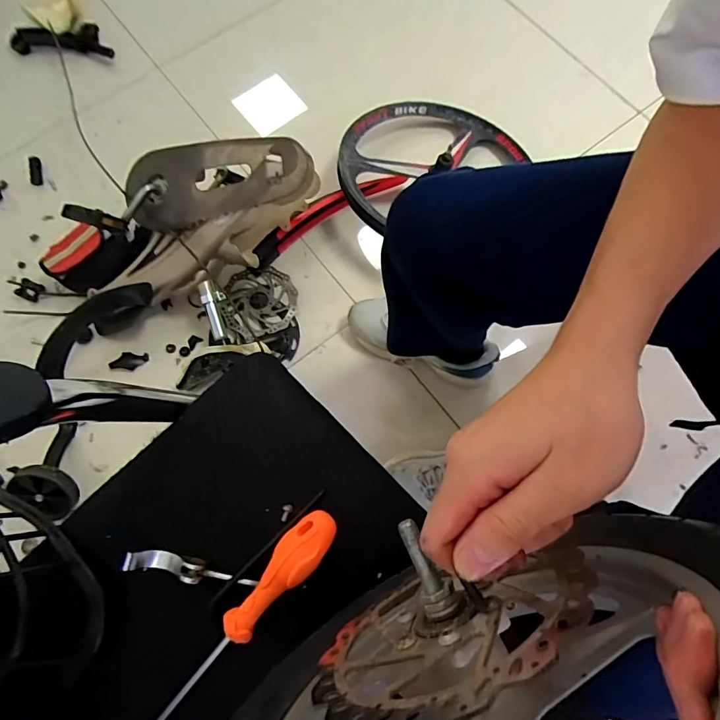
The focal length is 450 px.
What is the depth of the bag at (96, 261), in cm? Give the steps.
Endpoints: (63, 286), (138, 227)
Actual span: about 19.1 cm
Span in pixels = sqrt((138 - 63)^2 + (286 - 227)^2) = 95 px
Distance = focal length * actual span / span in pixels = 450 * 19.1 / 95 = 90.5 cm
